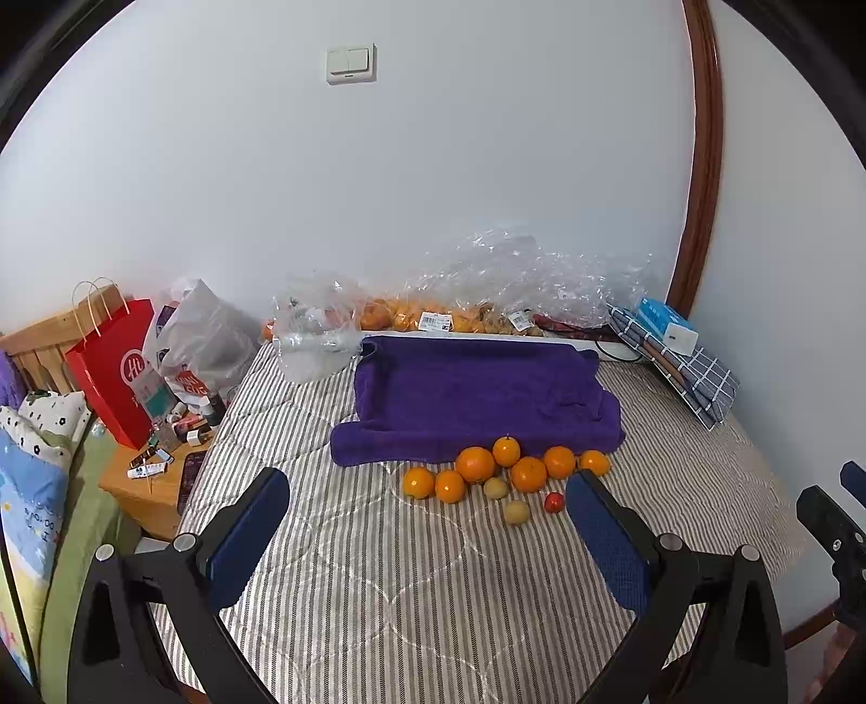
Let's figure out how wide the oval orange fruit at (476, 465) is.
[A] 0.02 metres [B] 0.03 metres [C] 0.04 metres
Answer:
C
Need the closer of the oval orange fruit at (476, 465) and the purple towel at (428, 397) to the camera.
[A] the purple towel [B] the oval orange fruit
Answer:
B
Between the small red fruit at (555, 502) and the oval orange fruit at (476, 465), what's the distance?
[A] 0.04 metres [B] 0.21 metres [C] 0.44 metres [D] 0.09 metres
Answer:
D
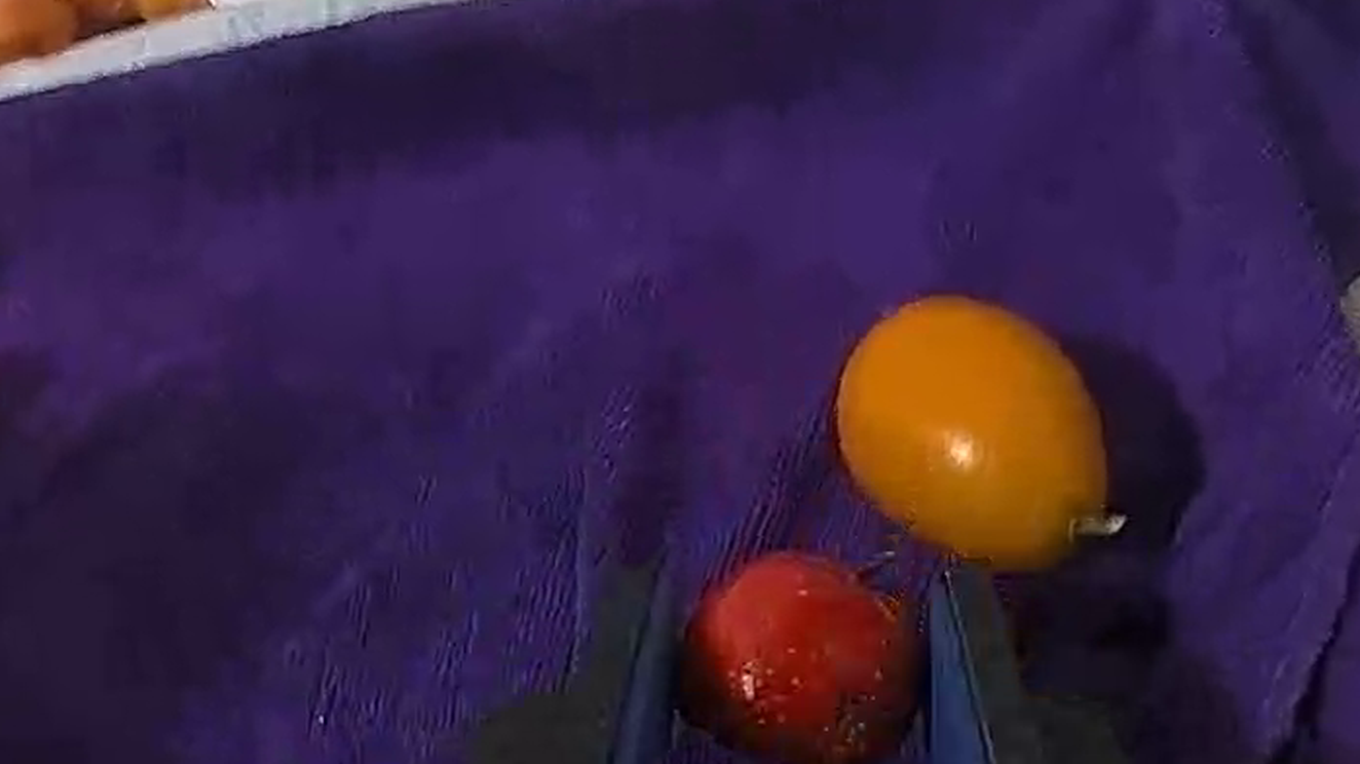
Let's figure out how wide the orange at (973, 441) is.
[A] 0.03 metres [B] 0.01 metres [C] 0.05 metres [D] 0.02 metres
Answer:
A
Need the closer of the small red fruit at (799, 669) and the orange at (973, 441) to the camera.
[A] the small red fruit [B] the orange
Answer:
A
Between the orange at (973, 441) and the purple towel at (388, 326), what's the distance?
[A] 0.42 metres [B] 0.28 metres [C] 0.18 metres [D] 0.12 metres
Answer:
D
